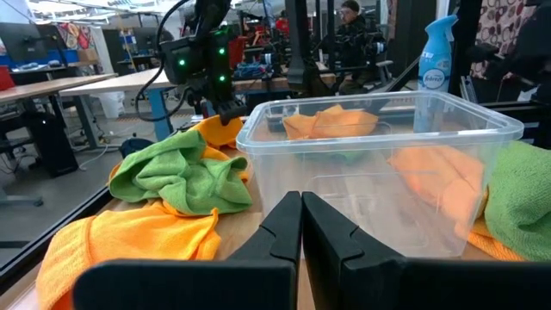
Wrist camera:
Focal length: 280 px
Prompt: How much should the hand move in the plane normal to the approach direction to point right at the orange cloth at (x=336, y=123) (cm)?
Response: Right by 7.3 cm, down by 3.6 cm.

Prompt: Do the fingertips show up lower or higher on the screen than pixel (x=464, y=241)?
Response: Higher.

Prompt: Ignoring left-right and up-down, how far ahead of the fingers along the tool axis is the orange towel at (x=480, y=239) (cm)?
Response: 15.8 cm.

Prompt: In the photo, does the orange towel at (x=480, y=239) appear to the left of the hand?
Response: No.

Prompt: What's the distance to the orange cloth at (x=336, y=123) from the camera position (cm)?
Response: 40.3 cm.

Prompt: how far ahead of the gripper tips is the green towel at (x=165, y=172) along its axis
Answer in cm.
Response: 30.6 cm.

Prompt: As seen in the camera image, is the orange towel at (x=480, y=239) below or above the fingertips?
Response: Below.

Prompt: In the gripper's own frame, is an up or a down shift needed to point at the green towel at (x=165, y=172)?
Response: Down.

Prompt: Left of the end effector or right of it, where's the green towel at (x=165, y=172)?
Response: Left.

